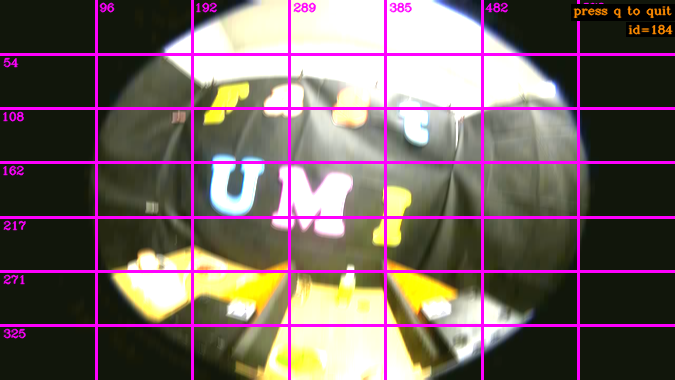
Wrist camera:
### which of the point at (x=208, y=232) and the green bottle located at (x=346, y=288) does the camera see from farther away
the point at (x=208, y=232)

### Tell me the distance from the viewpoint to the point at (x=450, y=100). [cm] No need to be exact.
85 cm

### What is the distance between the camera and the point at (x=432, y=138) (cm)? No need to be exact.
82 cm

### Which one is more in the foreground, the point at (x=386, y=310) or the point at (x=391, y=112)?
the point at (x=386, y=310)

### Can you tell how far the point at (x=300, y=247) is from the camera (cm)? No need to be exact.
79 cm

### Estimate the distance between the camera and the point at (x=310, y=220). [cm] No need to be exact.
79 cm

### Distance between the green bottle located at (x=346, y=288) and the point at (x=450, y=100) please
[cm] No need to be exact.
142 cm

